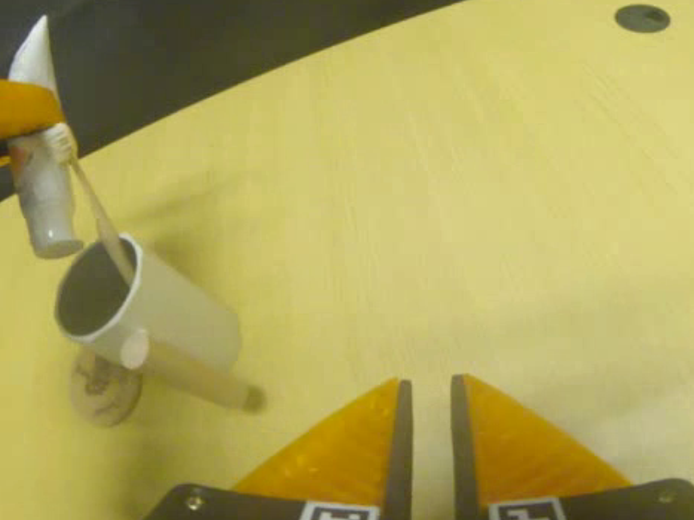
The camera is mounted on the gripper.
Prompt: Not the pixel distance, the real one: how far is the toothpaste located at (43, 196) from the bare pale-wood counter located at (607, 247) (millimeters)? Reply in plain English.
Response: Looks like 316mm.

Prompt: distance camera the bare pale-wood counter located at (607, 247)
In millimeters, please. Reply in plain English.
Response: Close to 247mm.

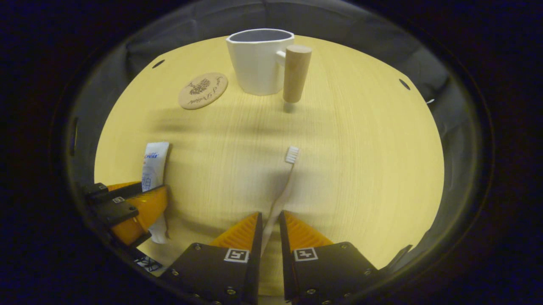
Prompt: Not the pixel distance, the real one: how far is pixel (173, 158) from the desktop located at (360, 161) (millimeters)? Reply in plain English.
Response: Looks like 266mm.

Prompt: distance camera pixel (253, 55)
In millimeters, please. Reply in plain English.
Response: Close to 109mm.

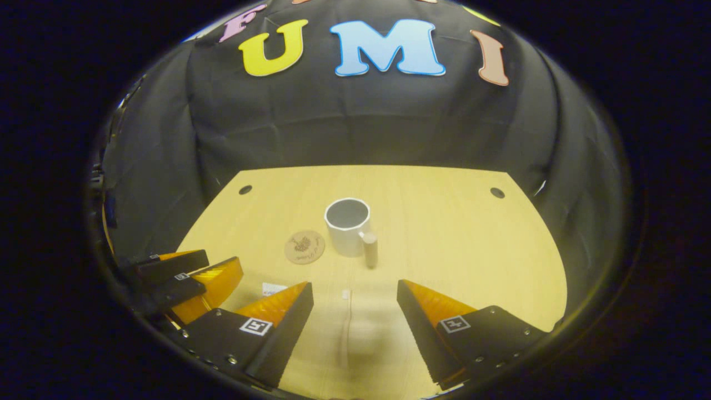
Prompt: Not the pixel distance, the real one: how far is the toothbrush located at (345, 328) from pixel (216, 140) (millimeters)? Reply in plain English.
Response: Looks like 999mm.

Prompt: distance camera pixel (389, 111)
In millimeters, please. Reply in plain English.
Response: Close to 511mm.

